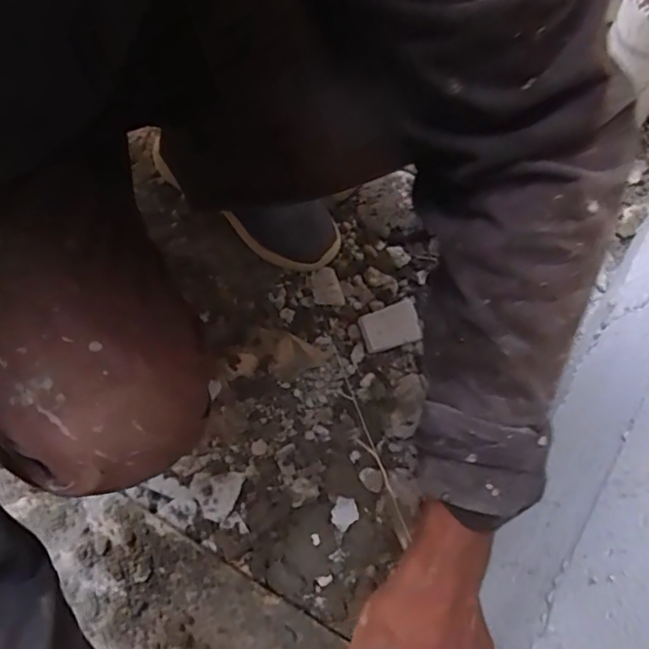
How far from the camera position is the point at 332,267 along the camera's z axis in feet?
2.489

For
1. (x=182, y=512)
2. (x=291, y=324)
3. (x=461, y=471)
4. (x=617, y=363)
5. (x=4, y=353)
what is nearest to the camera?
(x=461, y=471)

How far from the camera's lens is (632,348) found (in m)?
0.542

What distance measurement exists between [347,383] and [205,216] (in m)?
0.300

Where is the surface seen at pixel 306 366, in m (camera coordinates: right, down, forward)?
(-0.022, 0.054, 0.712)

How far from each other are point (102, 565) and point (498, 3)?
2.064 ft

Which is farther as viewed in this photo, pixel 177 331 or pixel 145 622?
pixel 145 622

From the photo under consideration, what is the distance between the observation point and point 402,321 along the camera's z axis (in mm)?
723

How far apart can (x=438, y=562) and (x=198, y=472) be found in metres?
0.411

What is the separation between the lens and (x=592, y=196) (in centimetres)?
25.6

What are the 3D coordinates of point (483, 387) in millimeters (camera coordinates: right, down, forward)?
(83, 33, 292)

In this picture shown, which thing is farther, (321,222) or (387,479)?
(321,222)

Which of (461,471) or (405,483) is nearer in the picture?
(461,471)

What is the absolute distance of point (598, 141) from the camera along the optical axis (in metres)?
0.270

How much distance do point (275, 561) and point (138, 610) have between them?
0.152 meters

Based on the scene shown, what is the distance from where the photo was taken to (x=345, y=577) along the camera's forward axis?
0.642 meters

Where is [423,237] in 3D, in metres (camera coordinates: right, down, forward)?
(0.136, -0.121, 0.771)

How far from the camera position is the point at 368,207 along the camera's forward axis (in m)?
0.776

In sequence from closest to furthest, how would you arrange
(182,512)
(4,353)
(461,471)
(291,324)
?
1. (461,471)
2. (4,353)
3. (182,512)
4. (291,324)

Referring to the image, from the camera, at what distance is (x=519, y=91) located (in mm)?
237

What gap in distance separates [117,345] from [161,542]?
352mm

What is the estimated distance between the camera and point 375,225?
2.550 feet

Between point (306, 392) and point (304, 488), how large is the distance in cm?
11.6
